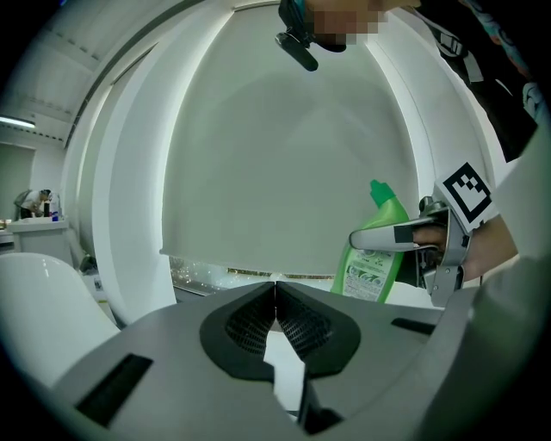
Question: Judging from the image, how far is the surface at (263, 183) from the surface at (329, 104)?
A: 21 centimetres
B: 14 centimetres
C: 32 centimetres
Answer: C

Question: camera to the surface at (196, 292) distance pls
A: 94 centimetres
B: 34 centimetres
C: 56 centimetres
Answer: C

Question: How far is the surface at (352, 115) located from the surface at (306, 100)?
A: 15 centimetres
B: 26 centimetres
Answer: A

